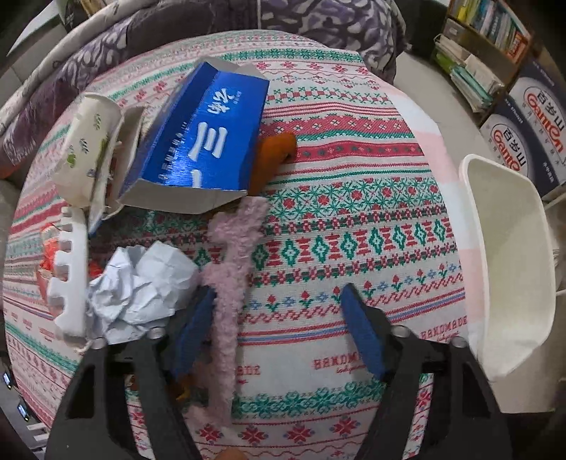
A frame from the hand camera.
- The blue carton at (205, 142) from pixel (307, 266), distance?
- 8.9 cm
- how far away is pixel (356, 288) from the camera in this shot
- 11.8 cm
- Would you say the patterned tablecloth at (354, 219) sits under 30 cm away from the camera? (yes/no)
- yes
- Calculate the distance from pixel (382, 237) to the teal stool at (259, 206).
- teal stool not visible
